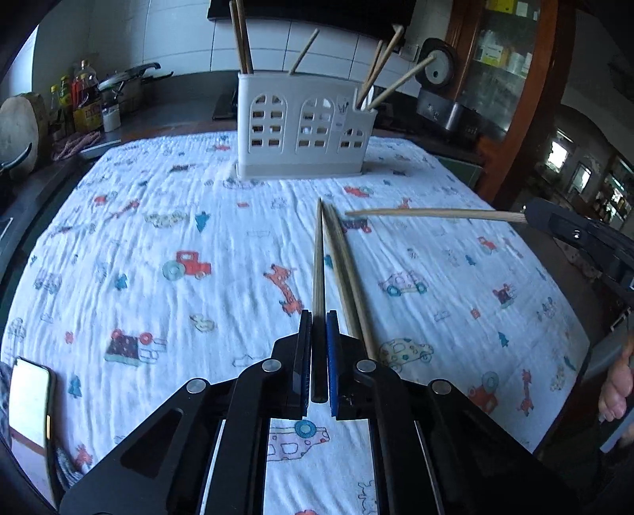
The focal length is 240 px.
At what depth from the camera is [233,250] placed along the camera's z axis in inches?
8.53

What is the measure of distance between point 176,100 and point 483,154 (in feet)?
4.704

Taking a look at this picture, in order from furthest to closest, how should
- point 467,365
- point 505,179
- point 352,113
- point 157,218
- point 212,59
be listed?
point 505,179 → point 212,59 → point 352,113 → point 157,218 → point 467,365

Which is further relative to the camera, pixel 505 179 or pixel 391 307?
pixel 505 179

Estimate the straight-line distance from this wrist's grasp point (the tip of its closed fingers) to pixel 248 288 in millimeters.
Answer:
84

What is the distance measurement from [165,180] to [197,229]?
5.62 inches

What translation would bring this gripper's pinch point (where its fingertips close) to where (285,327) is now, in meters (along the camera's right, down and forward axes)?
(-0.025, 0.017, 0.043)

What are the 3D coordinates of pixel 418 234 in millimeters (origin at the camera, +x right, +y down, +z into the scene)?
(122, -27, 283)

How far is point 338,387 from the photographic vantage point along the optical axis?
7.4 cm

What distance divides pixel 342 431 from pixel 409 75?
372 mm

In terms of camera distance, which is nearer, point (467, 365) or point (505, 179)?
point (467, 365)

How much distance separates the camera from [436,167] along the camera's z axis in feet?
1.656

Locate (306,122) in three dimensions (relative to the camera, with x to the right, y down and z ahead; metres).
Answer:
(-0.017, -0.170, 0.278)

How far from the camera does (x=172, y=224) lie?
0.227m

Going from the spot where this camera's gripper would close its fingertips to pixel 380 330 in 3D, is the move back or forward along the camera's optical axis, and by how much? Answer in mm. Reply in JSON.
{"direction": "forward", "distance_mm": 52}

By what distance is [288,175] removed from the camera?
32.8 cm

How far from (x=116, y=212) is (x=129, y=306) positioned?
159 mm

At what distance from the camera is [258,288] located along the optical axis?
193mm

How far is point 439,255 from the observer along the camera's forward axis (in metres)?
0.262

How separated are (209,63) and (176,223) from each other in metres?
1.006

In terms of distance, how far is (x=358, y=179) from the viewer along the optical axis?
36.1 cm

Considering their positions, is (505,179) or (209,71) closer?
(209,71)

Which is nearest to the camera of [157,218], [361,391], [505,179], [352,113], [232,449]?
[232,449]

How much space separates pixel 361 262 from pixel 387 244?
47 millimetres

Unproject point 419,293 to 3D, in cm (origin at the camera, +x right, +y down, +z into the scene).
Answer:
(9.4, 3.6, 21.6)

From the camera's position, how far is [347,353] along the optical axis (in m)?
0.090

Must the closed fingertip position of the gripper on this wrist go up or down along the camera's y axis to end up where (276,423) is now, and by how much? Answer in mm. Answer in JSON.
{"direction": "down", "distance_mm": 68}
